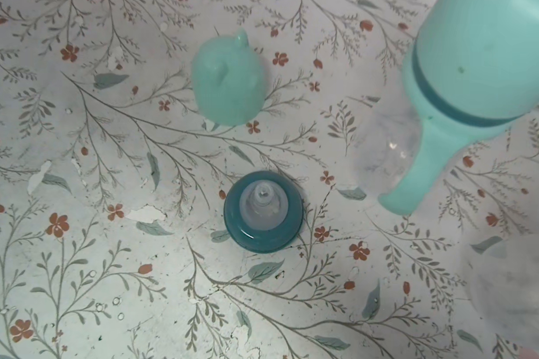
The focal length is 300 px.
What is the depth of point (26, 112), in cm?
27.1
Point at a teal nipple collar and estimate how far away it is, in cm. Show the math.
Position in the image: (262, 210)
Edges: (226, 198), (300, 226)
Apparent span = sqrt((300 - 226)**2 + (226 - 198)**2) = 79 px
True span ~ 6.5 cm
Distance from the camera = focal length * true span / apparent span = 300 * 6.5 / 79 = 24.7 cm
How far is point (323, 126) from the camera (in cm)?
28.9
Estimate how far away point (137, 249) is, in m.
0.247
